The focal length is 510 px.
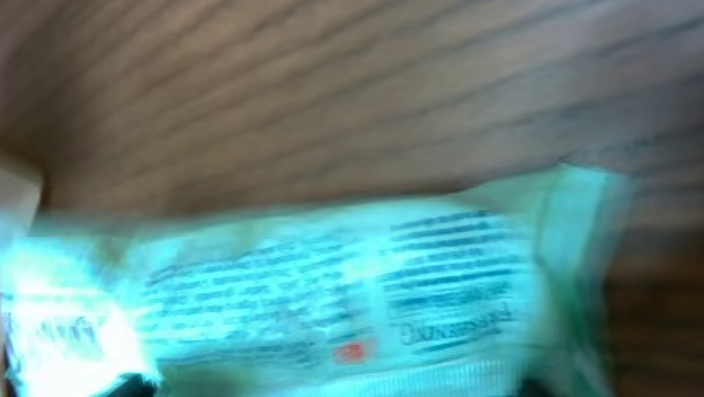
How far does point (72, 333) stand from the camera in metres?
0.119

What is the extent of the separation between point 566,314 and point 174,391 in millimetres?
82

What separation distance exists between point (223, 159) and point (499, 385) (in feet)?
0.292

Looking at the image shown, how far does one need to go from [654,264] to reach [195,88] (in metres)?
0.116

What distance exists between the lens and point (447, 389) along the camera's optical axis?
9.6cm

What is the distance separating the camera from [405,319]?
0.096 m

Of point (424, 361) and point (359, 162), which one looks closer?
point (424, 361)

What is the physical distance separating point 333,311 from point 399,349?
15mm

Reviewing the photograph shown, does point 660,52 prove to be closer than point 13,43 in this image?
Yes

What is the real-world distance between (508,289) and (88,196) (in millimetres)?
146

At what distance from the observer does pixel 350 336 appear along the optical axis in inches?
3.88

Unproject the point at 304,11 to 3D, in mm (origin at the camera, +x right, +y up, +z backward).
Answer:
(-11, 43, -118)

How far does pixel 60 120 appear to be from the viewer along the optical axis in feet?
0.576

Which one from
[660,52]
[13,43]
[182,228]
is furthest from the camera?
[13,43]

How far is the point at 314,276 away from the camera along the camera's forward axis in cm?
10.0

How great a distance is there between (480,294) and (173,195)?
9.8 centimetres

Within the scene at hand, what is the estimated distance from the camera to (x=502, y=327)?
3.70 inches

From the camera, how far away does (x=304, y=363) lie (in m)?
0.102

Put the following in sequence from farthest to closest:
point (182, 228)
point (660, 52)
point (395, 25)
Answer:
1. point (182, 228)
2. point (395, 25)
3. point (660, 52)

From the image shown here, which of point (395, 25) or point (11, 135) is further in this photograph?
point (11, 135)

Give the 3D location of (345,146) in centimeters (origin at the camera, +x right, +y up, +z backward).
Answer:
(-0.1, 1.2, -11.8)

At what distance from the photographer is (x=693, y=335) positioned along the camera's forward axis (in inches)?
3.45

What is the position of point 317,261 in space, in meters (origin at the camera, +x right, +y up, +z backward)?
(-0.007, -0.012, -0.100)
